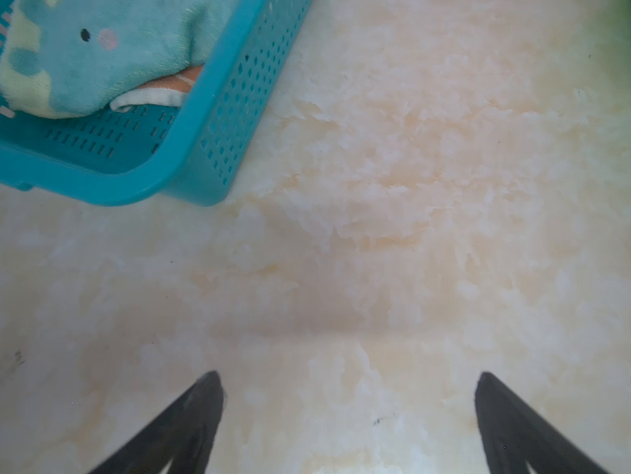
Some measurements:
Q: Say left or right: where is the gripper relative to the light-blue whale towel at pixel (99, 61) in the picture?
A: right
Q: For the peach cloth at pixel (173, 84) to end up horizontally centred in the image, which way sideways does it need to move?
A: right
